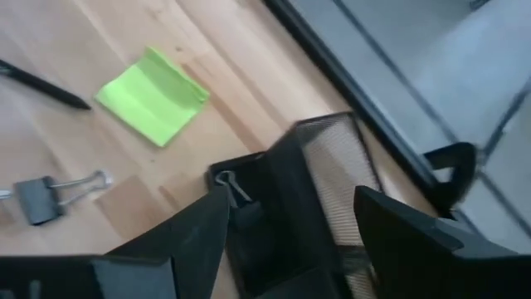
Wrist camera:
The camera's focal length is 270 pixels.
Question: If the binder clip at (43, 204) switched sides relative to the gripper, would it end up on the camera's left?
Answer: no

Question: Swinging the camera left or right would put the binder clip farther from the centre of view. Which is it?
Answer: right

